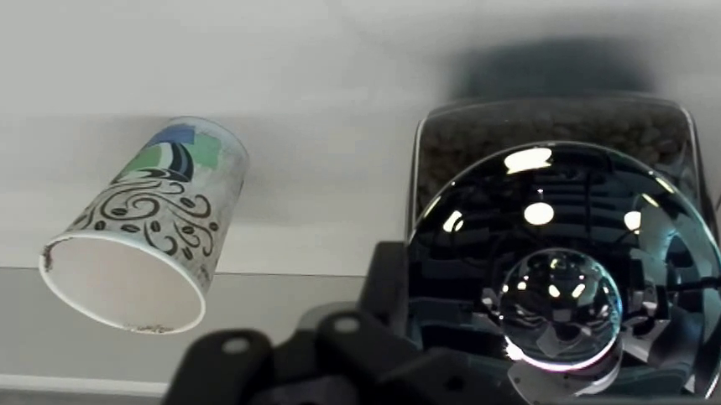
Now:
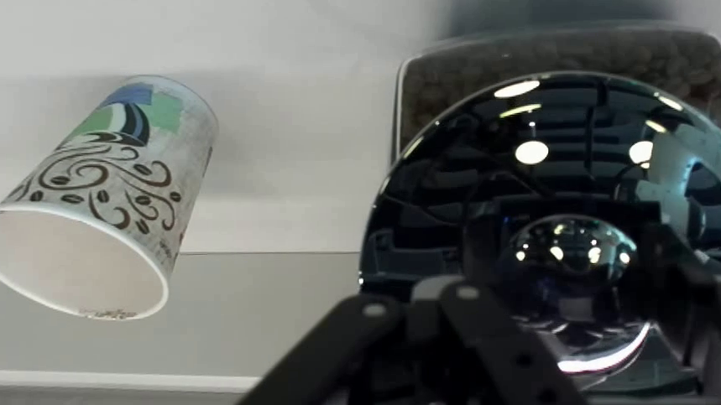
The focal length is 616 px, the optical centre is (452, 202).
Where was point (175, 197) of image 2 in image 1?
[214, 227]
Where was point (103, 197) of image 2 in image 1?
[156, 227]
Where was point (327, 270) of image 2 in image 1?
[339, 292]
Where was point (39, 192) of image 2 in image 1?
[102, 222]
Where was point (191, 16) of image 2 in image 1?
[234, 69]
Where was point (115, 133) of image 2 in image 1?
[164, 170]
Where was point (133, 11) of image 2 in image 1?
[182, 63]
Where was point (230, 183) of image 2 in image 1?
[255, 211]
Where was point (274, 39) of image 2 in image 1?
[304, 91]
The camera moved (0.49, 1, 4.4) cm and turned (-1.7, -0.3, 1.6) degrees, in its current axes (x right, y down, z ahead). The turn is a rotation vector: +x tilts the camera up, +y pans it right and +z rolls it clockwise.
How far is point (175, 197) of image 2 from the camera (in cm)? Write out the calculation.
In image 1: (214, 227)
Lens distortion: small
With the camera's turn undone = (214, 227) rotated by (1.7, 0.3, -1.6) degrees = (218, 215)
Disparity in x = 218 - 175 = 43 px
Pixels from centre = 218 - 452 = -234 px
Depth = (focal length × move right - pixels from centre × move ahead) / disparity = (616 × 0.49 - (-234) × 4.4) / 43 = (301.84 - (-1029.6)) / 43 = 1331.44 / 43 = 31.0 cm
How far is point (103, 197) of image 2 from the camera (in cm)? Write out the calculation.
In image 1: (156, 227)
Lens distortion: small
With the camera's turn undone = (156, 227) rotated by (1.7, 0.3, -1.6) degrees = (161, 217)
Disparity in x = 161 - 103 = 58 px
Pixels from centre = 161 - 452 = -291 px
Depth = (focal length × move right - pixels from centre × move ahead) / disparity = (616 × 0.49 - (-291) × 4.4) / 58 = (301.84 - (-1280.4)) / 58 = 1582.24 / 58 = 27.3 cm
